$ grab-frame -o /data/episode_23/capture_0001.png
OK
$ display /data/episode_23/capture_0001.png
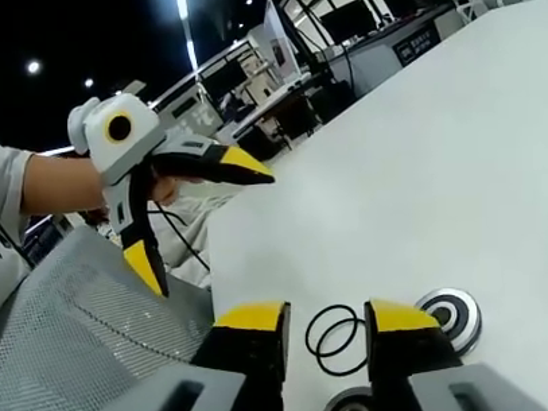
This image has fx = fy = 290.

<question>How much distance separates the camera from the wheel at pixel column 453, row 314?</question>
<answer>12.1 cm</answer>
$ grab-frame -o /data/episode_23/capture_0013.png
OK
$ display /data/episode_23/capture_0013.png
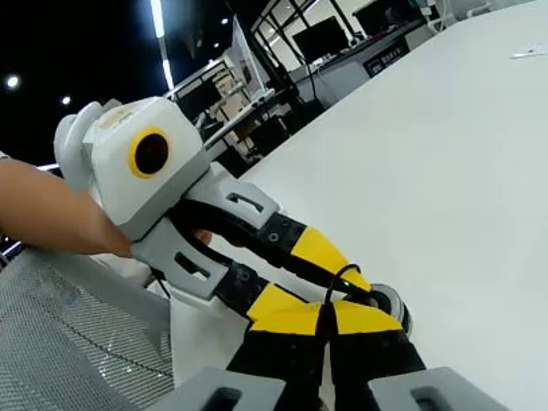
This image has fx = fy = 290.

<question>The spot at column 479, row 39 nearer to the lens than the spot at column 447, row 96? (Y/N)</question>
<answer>N</answer>
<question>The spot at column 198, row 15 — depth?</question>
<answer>62.1 cm</answer>
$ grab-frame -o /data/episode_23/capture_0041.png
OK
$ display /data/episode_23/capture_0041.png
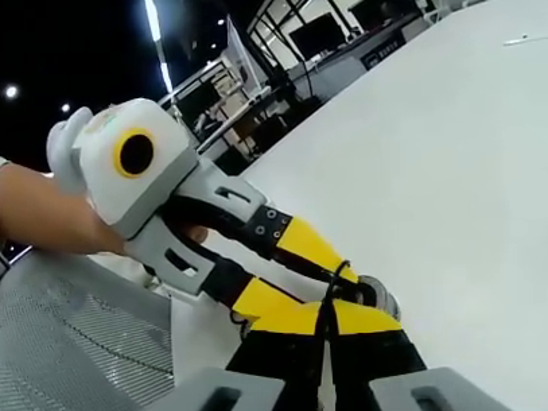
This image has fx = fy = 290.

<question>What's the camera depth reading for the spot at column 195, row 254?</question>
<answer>16.1 cm</answer>
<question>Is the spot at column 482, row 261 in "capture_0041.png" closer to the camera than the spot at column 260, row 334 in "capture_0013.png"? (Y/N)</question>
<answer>N</answer>
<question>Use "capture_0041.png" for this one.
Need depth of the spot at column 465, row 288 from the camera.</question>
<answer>11.4 cm</answer>
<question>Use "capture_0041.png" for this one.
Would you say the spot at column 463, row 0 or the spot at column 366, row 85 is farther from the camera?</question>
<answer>the spot at column 463, row 0</answer>
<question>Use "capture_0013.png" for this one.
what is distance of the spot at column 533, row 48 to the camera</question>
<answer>24.1 cm</answer>
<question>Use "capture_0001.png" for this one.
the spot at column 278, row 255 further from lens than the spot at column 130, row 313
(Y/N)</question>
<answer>Y</answer>
